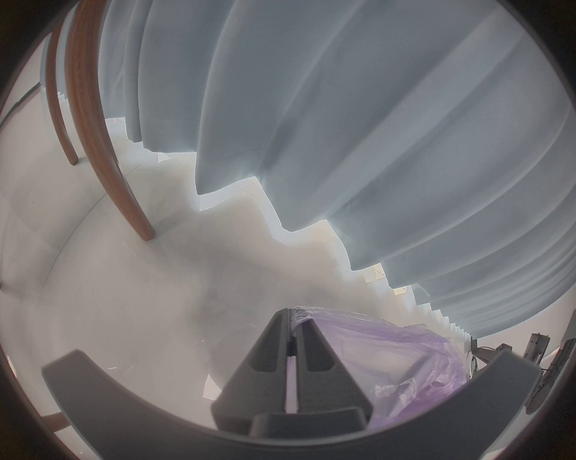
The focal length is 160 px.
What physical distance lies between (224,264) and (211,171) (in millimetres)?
177

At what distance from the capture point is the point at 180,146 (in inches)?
11.54

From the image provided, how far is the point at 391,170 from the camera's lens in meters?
0.26

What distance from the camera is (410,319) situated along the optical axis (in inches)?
18.66

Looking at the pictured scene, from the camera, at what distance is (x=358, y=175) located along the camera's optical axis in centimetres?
22.8

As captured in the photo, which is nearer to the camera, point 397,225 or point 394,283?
point 397,225

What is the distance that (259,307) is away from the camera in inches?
10.82

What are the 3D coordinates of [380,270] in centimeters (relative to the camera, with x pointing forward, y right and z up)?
(49.1, 32.5, -14.0)

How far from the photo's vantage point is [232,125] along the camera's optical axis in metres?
0.20

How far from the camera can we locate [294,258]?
1.188ft

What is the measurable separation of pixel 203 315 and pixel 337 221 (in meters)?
0.38

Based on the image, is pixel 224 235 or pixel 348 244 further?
pixel 348 244

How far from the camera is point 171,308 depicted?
0.21 m

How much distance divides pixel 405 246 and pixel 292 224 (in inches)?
9.74

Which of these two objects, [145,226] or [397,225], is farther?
[397,225]

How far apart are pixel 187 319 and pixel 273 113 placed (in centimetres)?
38.4

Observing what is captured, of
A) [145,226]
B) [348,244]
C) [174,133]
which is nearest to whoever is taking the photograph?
[145,226]

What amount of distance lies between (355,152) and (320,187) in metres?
0.08

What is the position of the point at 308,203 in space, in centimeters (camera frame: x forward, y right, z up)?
(28.9, 3.9, 5.2)

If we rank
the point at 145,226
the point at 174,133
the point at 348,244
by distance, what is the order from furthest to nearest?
the point at 348,244 → the point at 174,133 → the point at 145,226

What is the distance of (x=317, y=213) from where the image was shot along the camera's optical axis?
12.43 inches

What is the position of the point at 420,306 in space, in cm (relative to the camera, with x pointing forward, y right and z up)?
(54.6, 62.2, -35.4)

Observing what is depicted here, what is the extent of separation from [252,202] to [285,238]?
0.401ft
